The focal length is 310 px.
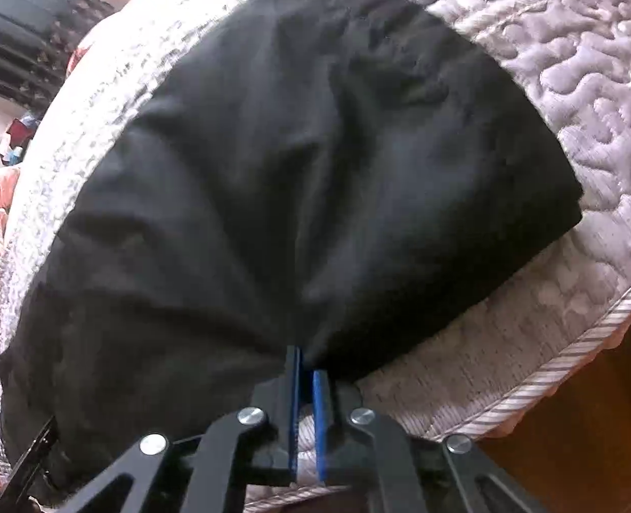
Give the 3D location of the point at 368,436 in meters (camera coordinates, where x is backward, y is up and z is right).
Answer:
(-0.064, -0.042, 0.013)

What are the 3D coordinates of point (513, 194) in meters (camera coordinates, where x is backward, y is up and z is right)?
(-0.089, 0.022, 0.067)

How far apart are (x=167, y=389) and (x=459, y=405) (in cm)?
13.4

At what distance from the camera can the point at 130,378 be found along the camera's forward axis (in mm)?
144

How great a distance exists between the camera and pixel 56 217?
0.317 metres

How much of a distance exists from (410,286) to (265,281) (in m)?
0.059

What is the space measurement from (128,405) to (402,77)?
0.737 feet

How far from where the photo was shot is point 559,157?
85mm

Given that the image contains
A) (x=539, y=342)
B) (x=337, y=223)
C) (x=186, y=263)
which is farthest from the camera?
(x=186, y=263)

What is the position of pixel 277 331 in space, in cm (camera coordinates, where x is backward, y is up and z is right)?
(-12.0, -3.0, -1.5)

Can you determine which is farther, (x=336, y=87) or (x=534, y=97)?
(x=336, y=87)

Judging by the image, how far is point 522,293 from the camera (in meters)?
0.089

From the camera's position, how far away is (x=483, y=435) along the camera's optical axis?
82mm

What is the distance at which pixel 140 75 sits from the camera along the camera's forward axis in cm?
27.9

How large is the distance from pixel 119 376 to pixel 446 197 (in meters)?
0.189

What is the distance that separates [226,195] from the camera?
0.141 metres

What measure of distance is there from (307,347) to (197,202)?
3.54 inches

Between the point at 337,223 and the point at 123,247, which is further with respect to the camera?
the point at 123,247

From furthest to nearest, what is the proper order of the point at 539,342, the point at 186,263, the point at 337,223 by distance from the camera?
1. the point at 186,263
2. the point at 337,223
3. the point at 539,342

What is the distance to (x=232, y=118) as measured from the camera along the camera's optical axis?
0.499ft

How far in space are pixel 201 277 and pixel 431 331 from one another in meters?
0.101

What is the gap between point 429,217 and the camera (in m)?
0.097

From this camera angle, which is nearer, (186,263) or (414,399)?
(414,399)
